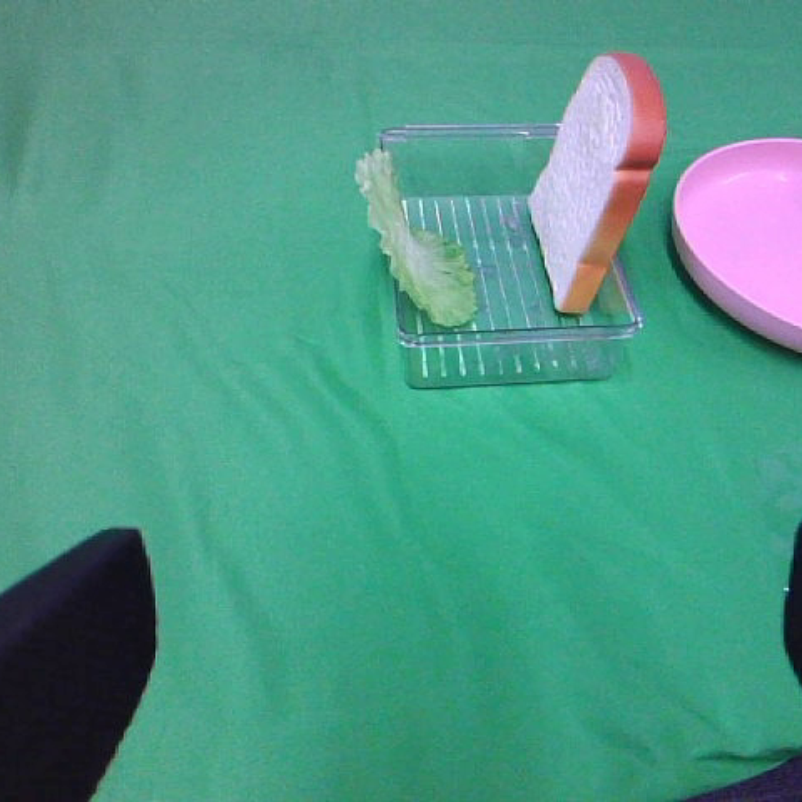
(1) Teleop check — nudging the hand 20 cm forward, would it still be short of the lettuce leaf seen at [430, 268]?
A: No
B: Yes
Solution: B
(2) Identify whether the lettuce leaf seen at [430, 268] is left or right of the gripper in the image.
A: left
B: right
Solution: A
